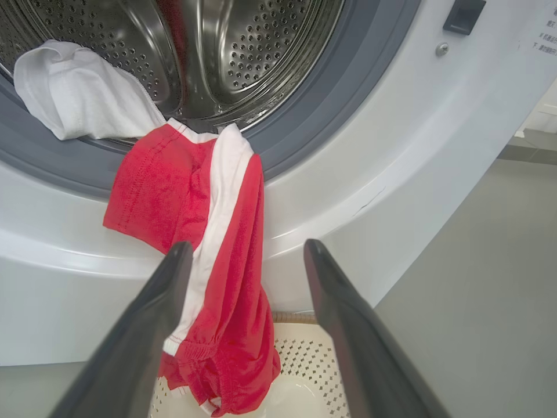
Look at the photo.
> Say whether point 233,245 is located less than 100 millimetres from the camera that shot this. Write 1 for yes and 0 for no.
0
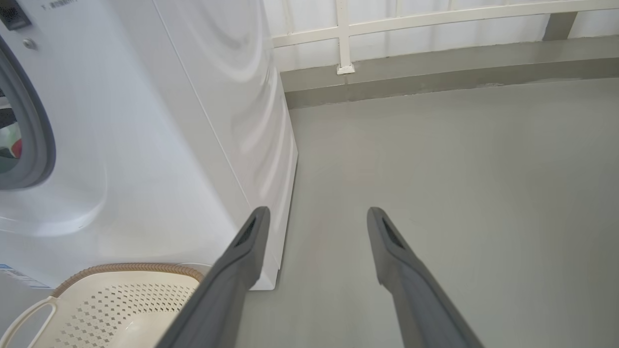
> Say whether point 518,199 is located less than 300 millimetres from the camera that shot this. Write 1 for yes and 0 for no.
0
